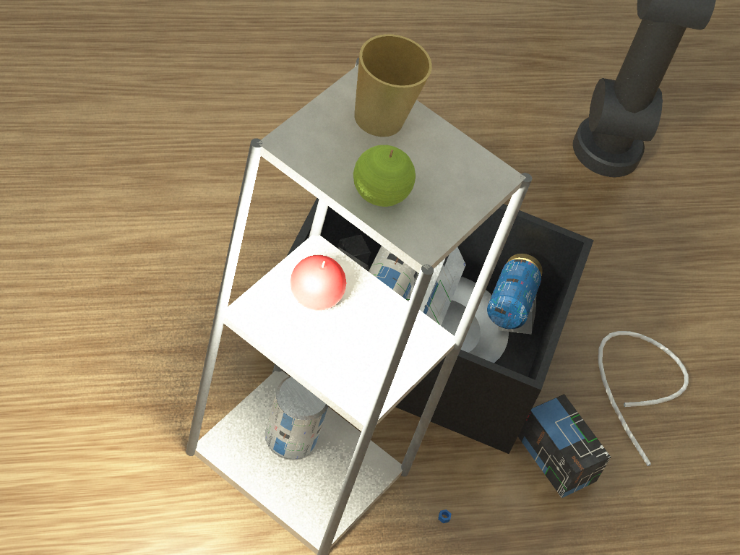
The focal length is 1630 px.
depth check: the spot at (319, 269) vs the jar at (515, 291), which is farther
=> The jar at (515, 291)
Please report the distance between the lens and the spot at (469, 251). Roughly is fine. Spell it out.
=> Two hundred fifty-three centimetres
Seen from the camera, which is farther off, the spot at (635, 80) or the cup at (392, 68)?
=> The spot at (635, 80)
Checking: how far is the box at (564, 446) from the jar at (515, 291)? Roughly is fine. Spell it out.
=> Twenty-four centimetres
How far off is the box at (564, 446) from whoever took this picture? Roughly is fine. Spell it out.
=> Two hundred thirty-two centimetres
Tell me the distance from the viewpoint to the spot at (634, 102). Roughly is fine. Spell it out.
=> Two hundred sixty-six centimetres
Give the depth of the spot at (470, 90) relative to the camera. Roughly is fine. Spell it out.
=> Two hundred eighty-three centimetres
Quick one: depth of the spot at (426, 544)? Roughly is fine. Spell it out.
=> Two hundred twenty-six centimetres
